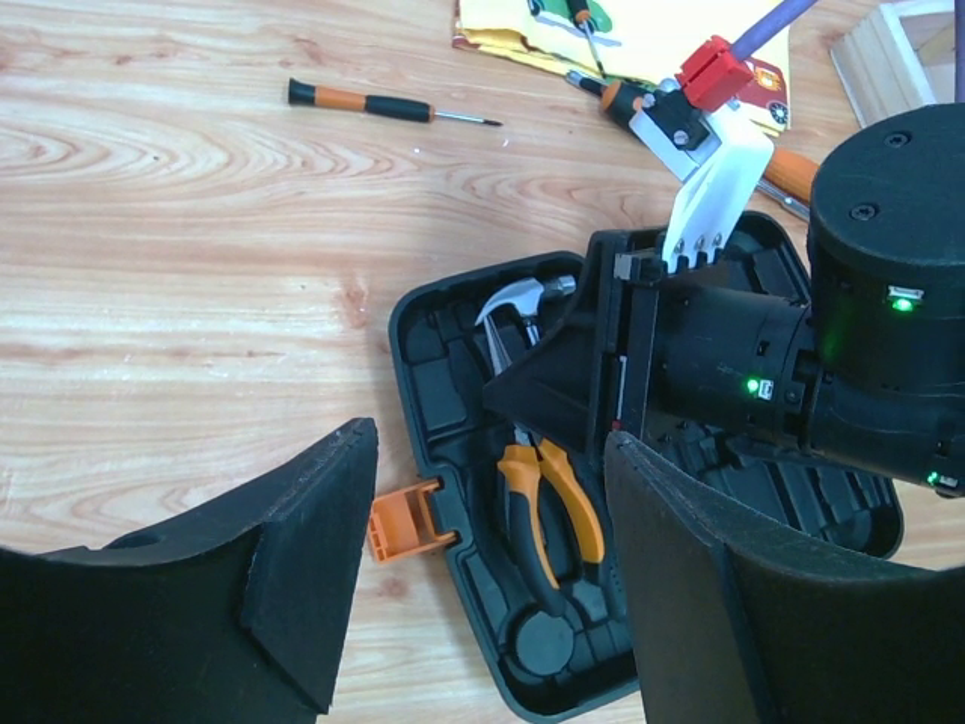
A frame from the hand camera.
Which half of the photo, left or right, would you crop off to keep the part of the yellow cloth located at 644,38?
Left
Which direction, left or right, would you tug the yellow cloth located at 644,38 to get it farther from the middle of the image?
Right
